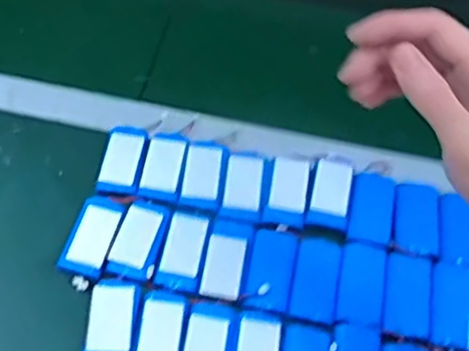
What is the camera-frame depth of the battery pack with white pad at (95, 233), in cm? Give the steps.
Opposite edges: (109, 198), (76, 275)
True span across the line of sight ~ 7.0 cm
Span in pixels = sqrt((109 - 76)**2 + (275 - 198)**2) = 84 px
Focal length ~ 660 px
Distance = focal length * true span / span in pixels = 660 * 7.0 / 84 = 55.0 cm
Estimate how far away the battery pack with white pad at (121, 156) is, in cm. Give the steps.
Opposite edges: (129, 127), (114, 194)
True span across the line of sight ~ 6.2 cm
Span in pixels = sqrt((129 - 114)**2 + (194 - 127)**2) = 69 px
Distance = focal length * true span / span in pixels = 660 * 6.2 / 69 = 59.3 cm
